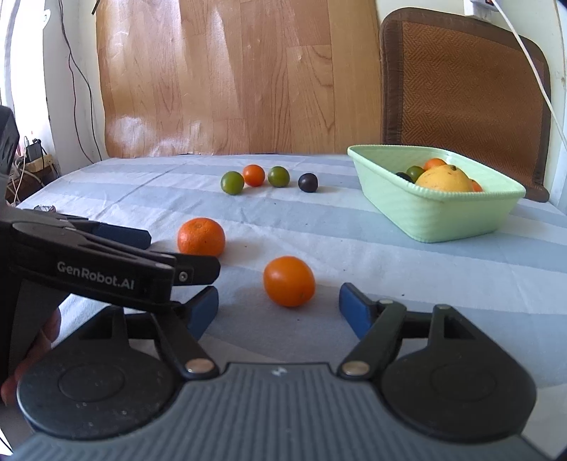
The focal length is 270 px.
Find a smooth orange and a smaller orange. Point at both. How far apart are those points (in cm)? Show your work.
Smooth orange: at (288, 279), depth ≈ 15.0 cm
Smaller orange: at (254, 175), depth ≈ 33.6 cm
Gap across the image ≈ 10.2 cm
Depth gap = 33.6 - 15.0 = 18.6 cm
Distance = √(gap across the image² + depth gap²) = √(10.2² + 18.6²) = 21.2 cm
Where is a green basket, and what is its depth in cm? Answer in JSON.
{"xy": [430, 215], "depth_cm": 18.6}
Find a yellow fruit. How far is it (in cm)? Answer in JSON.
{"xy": [445, 178], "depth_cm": 19.3}
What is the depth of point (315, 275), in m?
0.186
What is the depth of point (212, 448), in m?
0.033
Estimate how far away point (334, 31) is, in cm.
38.0
